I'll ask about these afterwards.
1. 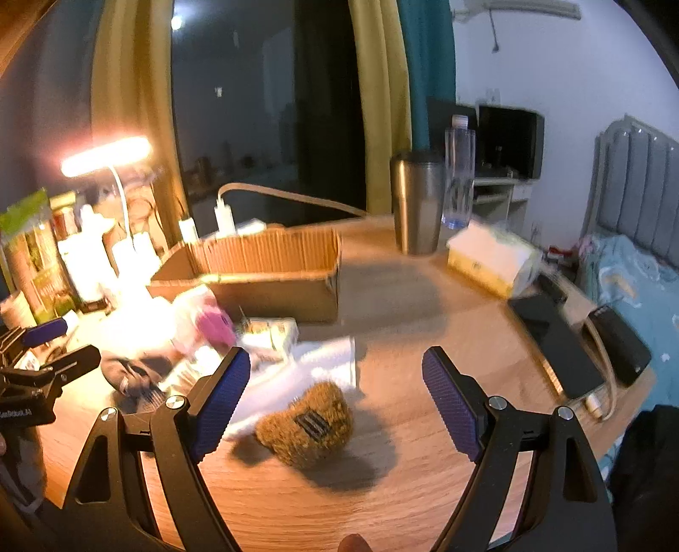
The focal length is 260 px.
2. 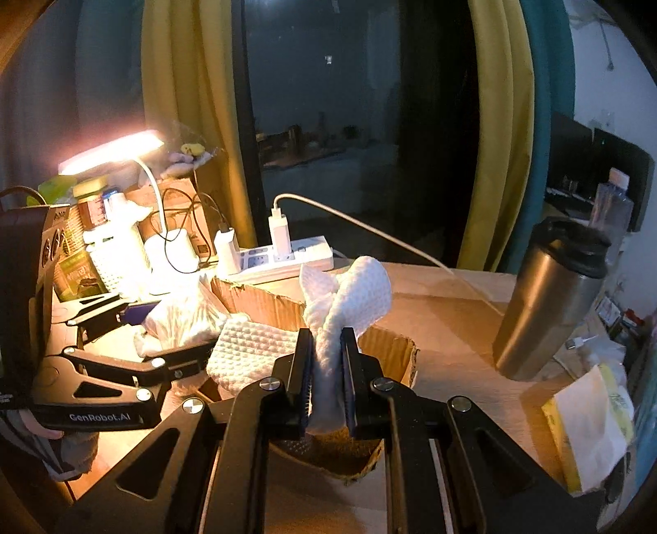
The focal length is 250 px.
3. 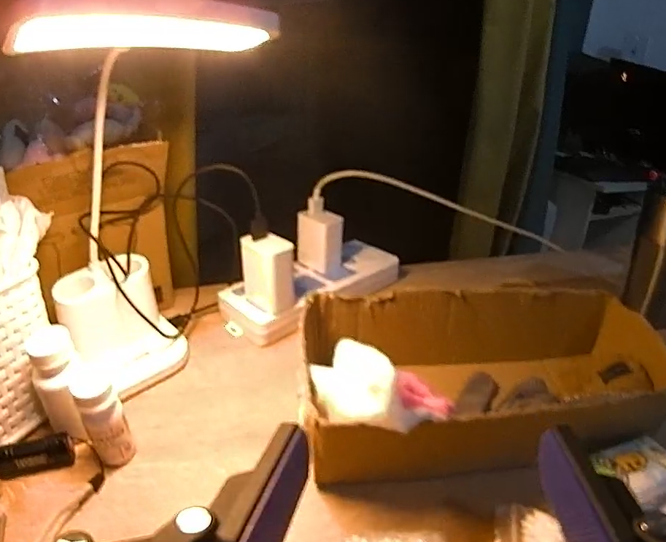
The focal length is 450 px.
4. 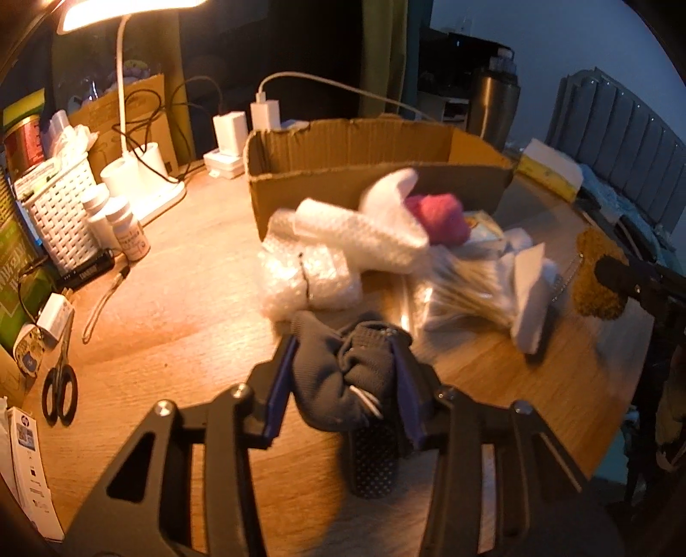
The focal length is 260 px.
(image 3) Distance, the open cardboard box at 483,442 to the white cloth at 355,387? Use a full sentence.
The white cloth at 355,387 lies at a distance from the open cardboard box at 483,442 of about 83 millimetres.
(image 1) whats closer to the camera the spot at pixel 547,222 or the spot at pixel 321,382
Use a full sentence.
Weighing the spot at pixel 547,222 against the spot at pixel 321,382 for camera distance, the nearer is the spot at pixel 321,382.
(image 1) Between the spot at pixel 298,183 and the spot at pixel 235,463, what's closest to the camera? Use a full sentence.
Of the spot at pixel 298,183 and the spot at pixel 235,463, nearest the camera position is the spot at pixel 235,463.
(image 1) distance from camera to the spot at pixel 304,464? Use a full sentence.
From the lens, the spot at pixel 304,464 is about 149 millimetres away.
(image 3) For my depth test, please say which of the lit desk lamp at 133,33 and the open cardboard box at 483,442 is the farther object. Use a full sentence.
As for the lit desk lamp at 133,33 and the open cardboard box at 483,442, the farther away is the open cardboard box.
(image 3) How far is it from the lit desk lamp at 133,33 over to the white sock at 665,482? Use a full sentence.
As the crow flies, the lit desk lamp at 133,33 to the white sock at 665,482 is 401 millimetres.
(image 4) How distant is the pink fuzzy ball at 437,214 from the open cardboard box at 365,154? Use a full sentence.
The straight-line distance between the open cardboard box at 365,154 and the pink fuzzy ball at 437,214 is 177 millimetres.
